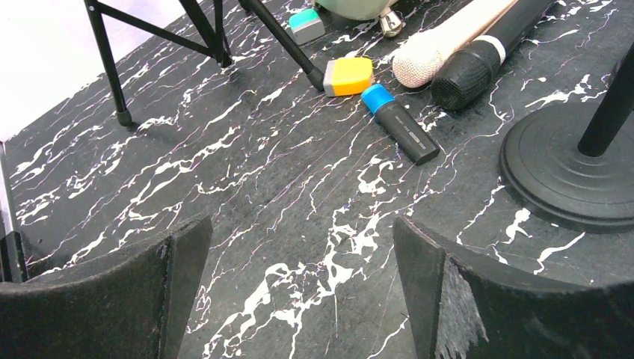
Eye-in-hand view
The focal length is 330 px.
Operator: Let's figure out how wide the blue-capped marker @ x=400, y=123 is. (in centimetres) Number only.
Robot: 2.7
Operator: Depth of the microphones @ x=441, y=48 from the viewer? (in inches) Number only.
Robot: 12.3
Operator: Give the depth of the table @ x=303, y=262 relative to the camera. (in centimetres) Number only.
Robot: 27.1
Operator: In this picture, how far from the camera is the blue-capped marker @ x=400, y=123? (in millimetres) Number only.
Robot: 305
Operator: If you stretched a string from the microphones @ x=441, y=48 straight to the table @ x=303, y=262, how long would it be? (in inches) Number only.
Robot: 9.4
